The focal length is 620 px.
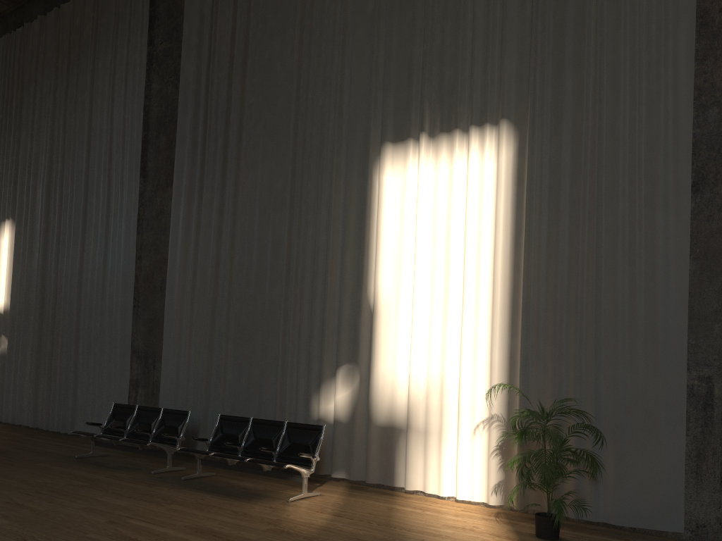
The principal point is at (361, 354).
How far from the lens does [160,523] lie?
18.7ft

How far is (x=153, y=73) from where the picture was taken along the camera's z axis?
11.1 m

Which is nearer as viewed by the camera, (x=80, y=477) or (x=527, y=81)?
(x=527, y=81)

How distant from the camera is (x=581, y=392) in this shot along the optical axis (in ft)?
21.1

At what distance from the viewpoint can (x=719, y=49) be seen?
19.8ft

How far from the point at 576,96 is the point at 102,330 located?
8.70m

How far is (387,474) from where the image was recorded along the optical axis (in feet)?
25.3

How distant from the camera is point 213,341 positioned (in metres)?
9.64

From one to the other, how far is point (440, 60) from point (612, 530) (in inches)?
228

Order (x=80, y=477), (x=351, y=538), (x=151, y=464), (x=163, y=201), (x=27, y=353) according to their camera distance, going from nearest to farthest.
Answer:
(x=351, y=538)
(x=80, y=477)
(x=151, y=464)
(x=163, y=201)
(x=27, y=353)

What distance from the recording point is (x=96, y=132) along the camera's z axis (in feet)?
38.4

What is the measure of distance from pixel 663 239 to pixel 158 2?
978 cm

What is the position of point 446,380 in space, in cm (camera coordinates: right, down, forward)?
(101, 31, 729)

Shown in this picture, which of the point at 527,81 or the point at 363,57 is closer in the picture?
the point at 527,81

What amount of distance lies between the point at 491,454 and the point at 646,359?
6.25 ft

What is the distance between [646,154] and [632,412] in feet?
8.51

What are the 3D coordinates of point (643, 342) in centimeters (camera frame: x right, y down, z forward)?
(281, -11, 616)

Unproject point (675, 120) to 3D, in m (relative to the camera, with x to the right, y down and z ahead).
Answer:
(3.09, -2.30, 6.10)

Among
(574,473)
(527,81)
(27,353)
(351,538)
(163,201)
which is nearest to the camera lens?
(351,538)

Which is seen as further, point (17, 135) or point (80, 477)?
point (17, 135)

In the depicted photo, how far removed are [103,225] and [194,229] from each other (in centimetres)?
262

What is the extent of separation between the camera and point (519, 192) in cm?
698

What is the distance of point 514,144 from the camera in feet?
23.1
